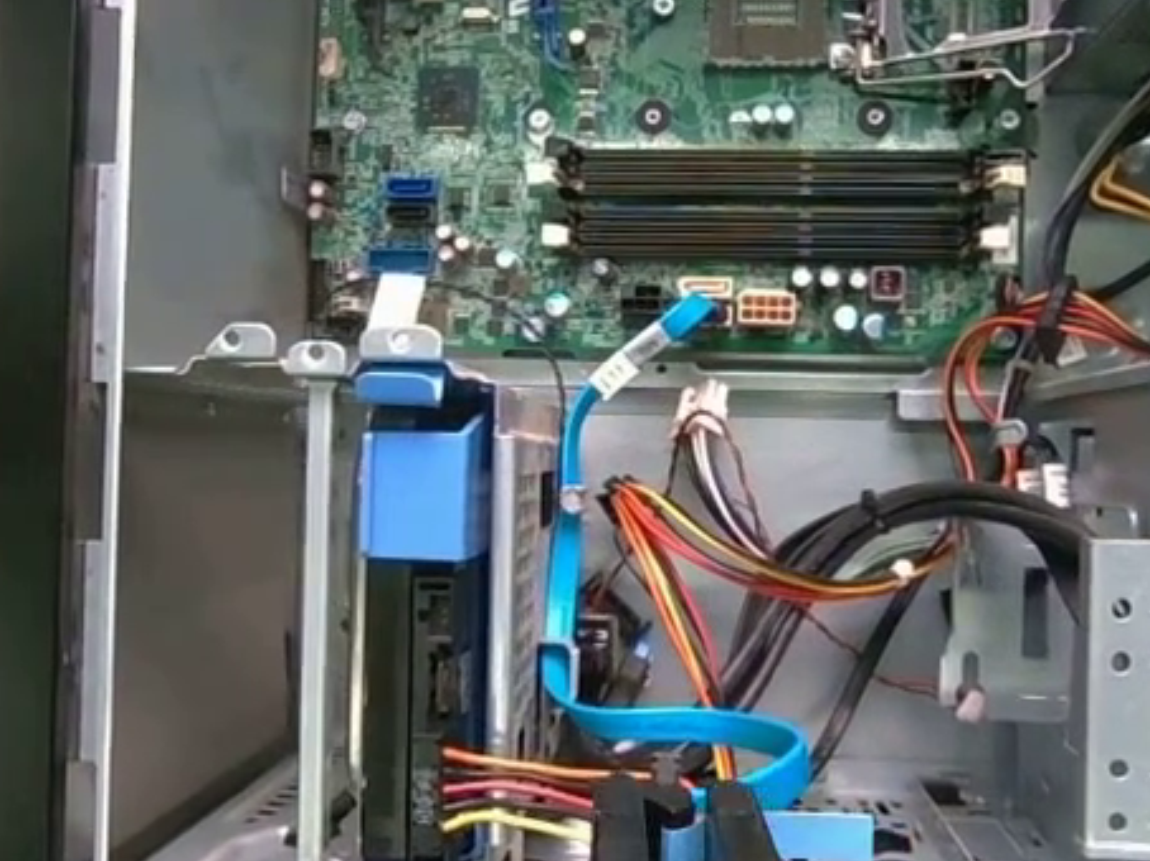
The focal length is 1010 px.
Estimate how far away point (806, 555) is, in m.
0.30
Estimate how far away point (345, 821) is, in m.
0.22
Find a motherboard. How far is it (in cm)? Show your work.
Location: (647, 56)
Edge pixels: (317, 88), (1027, 88)
Size in the image = 1027 - 317 = 710 px
Physical size ≈ 24.2 cm
Distance = focal length · physical size / size in the image = 1010 · 24.2 / 710 = 34.4 cm
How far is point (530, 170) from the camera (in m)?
0.33
